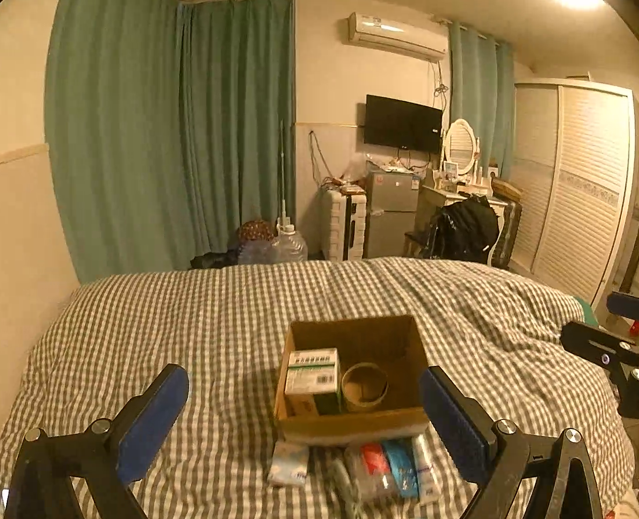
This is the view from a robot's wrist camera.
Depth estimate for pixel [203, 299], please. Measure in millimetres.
670mm.

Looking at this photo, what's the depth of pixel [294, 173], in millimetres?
2286mm.

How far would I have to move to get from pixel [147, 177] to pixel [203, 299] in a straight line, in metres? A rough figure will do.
1.14m.

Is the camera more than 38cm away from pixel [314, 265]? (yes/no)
Yes.

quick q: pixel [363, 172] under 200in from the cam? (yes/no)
Yes.

